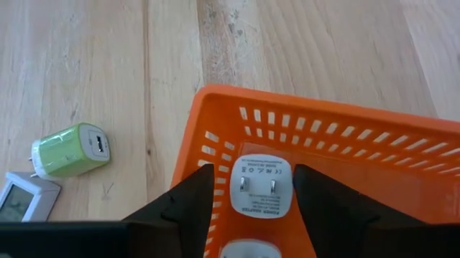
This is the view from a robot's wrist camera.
Across the image, toward the white power adapter at (261,178), which way does the orange basket at (387,151) need to go? Left or right?
Left

In the wrist camera image, does the green adapter at (70,151) need to be moved right or left to be at the orange basket at (387,151)?
Right

Is the width of the green adapter at (70,151) under 5 centimetres? (yes/no)
Yes

